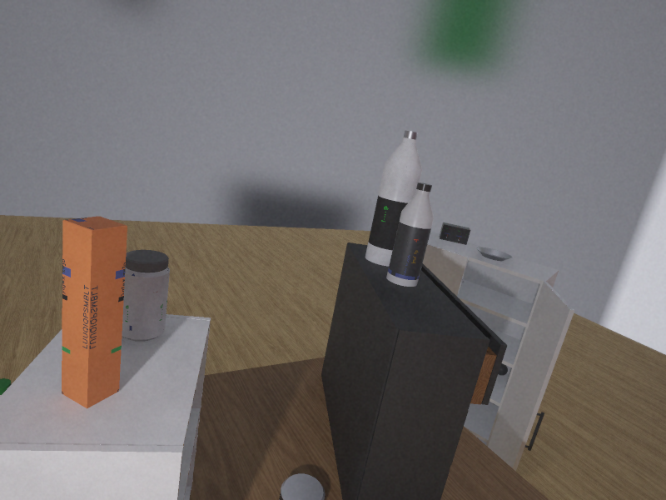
> From the jar seen at x=145, y=295, how far is pixel x=12, y=402? Use a full sentence.
The segment joining the jar seen at x=145, y=295 and pixel x=12, y=402 has a length of 18.4 cm.
> Tell me the distance from the viewpoint to pixel x=432, y=493. Use a full sentence.
The distance from the camera to pixel x=432, y=493 comes out to 76.2 cm.
> Has the box seen at x=92, y=307 got more than 30 cm of space between it and the camera?
yes
